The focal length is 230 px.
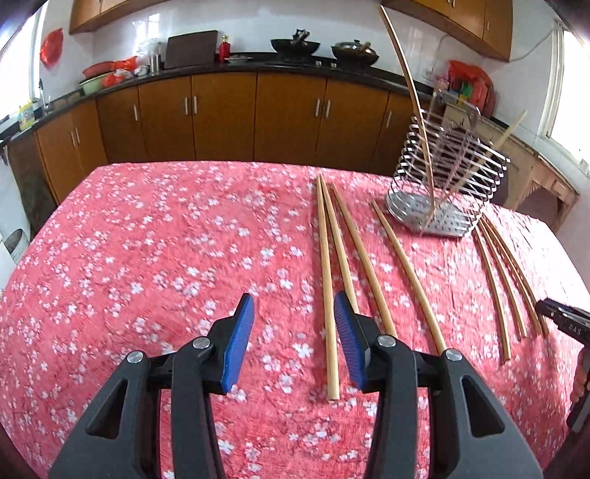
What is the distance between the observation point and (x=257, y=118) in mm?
1174

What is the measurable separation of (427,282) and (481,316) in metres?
0.08

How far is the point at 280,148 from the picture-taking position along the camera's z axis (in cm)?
131.9

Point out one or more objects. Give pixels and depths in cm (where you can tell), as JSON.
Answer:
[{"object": "rack", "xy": [449, 183]}, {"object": "table", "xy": [145, 240], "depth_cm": 19.7}]

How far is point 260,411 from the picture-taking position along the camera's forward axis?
4.32 inches

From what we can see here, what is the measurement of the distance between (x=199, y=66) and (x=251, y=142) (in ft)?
2.20

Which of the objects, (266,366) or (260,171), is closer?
(266,366)

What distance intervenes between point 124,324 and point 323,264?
174 millimetres

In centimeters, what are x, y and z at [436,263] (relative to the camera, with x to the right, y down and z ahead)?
(15.5, 2.7, 21.9)

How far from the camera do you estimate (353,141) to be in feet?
4.23

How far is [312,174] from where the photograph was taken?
0.32 m

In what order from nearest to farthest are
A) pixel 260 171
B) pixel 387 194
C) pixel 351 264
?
1. pixel 351 264
2. pixel 387 194
3. pixel 260 171

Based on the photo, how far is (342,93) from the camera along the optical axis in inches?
42.37

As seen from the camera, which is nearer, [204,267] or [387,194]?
[204,267]

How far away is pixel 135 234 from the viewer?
20.1 centimetres

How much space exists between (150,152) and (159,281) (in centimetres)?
150.1

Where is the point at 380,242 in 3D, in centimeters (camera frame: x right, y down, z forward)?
(9.0, 0.3, 23.3)

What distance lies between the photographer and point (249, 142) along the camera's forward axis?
1274 mm
